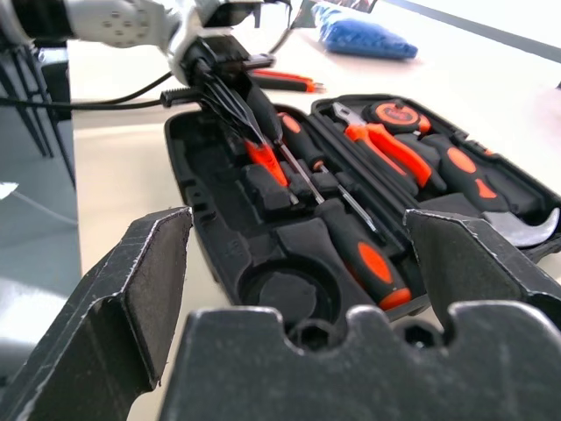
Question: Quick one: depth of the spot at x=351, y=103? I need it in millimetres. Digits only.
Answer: 393

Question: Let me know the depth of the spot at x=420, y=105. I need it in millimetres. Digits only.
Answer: 390

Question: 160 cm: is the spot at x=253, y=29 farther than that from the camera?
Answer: no

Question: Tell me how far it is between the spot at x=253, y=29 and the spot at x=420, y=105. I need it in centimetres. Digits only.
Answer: 43.2

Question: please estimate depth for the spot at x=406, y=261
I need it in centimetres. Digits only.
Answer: 23.0

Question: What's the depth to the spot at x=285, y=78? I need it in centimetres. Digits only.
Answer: 45.7

